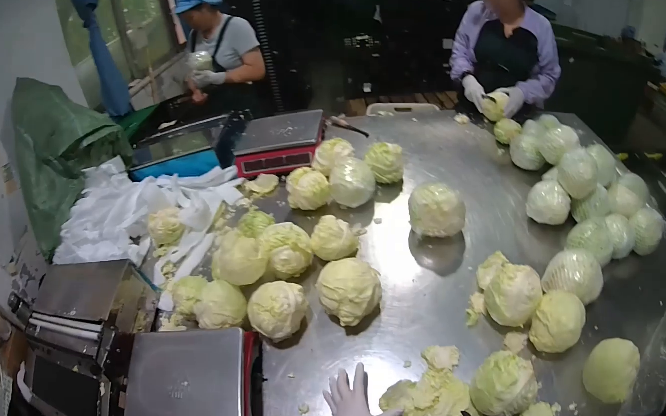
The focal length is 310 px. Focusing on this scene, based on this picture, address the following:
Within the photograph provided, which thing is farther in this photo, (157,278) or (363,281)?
(157,278)

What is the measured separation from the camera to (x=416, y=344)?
1.895 ft

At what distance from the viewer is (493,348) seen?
0.53 metres

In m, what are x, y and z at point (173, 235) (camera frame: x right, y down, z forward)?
(-0.527, 0.078, 0.908)

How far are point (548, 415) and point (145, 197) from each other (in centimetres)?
130.6

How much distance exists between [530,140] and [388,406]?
3.028 ft

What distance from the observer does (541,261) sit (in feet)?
2.27

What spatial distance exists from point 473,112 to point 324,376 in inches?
49.68

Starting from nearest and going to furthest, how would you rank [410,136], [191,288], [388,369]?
[388,369]
[191,288]
[410,136]

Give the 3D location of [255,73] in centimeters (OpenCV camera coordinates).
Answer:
(-42.8, -70.3, 147.6)

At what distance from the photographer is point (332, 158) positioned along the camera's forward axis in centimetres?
95.3

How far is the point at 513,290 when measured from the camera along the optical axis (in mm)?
493

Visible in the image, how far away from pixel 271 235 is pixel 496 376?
1.759 ft

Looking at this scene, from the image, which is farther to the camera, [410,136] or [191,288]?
[410,136]

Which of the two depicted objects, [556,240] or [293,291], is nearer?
[293,291]

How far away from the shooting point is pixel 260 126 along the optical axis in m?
1.18

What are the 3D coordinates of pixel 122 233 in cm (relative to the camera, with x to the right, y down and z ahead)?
(-78.2, 7.4, 93.2)

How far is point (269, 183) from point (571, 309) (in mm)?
949

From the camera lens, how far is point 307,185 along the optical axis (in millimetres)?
836

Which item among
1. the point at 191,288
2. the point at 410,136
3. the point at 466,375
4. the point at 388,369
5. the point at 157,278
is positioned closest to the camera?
the point at 466,375

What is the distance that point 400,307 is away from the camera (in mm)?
648

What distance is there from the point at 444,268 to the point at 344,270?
26.0cm

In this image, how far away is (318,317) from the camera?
0.67 metres
